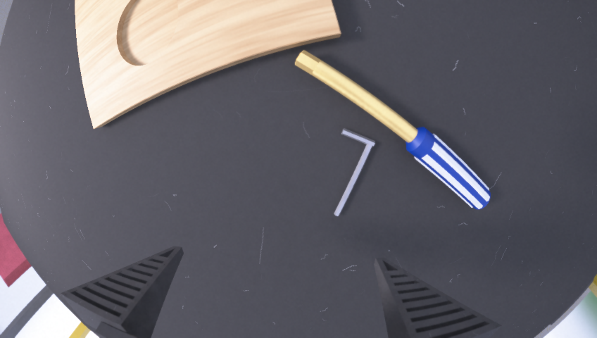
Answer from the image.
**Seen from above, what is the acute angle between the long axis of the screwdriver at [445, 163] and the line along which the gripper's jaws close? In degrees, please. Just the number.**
30

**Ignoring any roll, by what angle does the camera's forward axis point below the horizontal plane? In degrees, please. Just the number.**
69

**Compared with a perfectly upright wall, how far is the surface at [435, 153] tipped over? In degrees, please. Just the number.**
82

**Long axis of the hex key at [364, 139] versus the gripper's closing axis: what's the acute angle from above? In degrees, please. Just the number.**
72

